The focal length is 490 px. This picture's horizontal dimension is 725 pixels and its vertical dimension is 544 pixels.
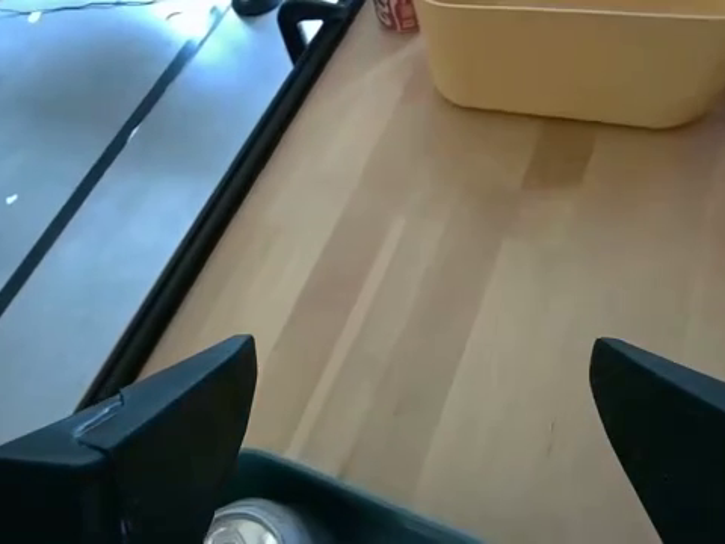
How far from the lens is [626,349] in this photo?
0.310 ft

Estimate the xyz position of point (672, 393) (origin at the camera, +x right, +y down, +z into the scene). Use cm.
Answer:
(5.0, 2.0, 7.9)

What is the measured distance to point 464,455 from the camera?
33.2 centimetres

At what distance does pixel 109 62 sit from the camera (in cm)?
227.7

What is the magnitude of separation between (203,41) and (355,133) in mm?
2081

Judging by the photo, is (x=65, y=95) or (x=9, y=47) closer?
(x=65, y=95)

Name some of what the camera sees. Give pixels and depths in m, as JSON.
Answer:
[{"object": "yellow bin", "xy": [586, 62], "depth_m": 0.377}]

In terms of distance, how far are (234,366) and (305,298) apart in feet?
1.051

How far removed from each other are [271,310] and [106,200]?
1.708m

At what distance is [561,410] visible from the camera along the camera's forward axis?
0.333 m

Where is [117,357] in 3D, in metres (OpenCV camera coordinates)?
(-0.205, 0.071, 0.406)

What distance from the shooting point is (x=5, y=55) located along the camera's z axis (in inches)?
97.82

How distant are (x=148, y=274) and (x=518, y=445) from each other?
1542 millimetres

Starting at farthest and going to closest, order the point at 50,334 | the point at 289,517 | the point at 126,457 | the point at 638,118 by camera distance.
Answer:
the point at 50,334 → the point at 638,118 → the point at 289,517 → the point at 126,457

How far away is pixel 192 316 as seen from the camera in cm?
42.5

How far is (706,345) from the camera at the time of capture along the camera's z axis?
33.5 cm

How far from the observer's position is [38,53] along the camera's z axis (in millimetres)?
2435

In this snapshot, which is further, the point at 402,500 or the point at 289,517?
the point at 402,500
